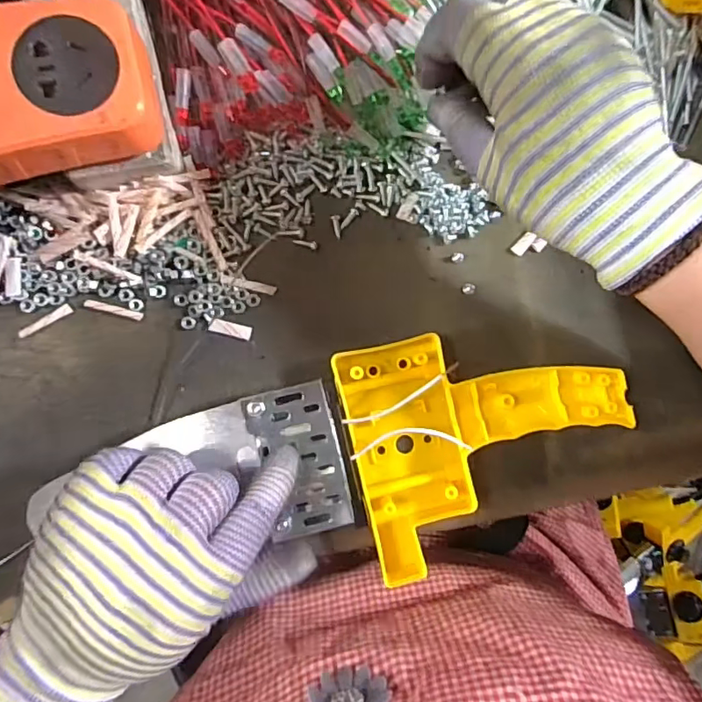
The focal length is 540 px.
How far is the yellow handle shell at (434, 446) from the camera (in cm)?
30.8
